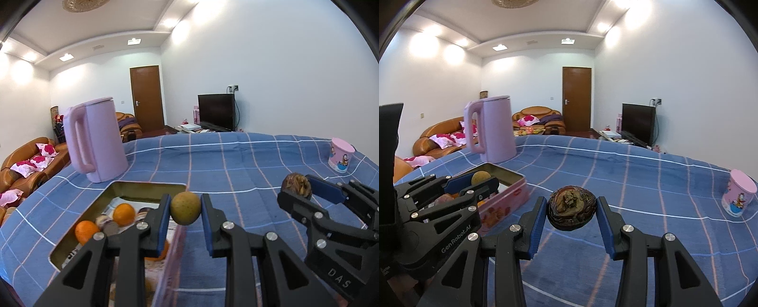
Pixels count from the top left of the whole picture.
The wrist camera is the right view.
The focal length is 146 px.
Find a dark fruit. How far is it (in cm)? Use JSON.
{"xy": [571, 210], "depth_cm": 10.5}
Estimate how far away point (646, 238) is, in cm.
6.8
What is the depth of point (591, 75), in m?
3.860
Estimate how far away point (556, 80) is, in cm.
379.8
